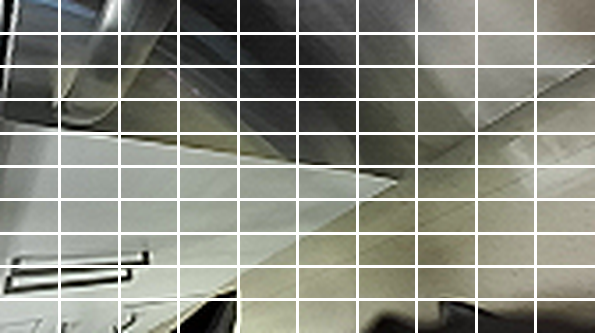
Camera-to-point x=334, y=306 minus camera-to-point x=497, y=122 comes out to 25.6 centimetres.
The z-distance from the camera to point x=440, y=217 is 78.4 centimetres.
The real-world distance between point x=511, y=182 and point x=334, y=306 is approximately 59.9 centimetres.
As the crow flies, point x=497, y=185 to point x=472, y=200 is 6.0 centimetres.
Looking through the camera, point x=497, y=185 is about 70.8 centimetres away.
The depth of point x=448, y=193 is 77.8 centimetres.
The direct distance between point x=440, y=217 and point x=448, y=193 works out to 6.3 centimetres.
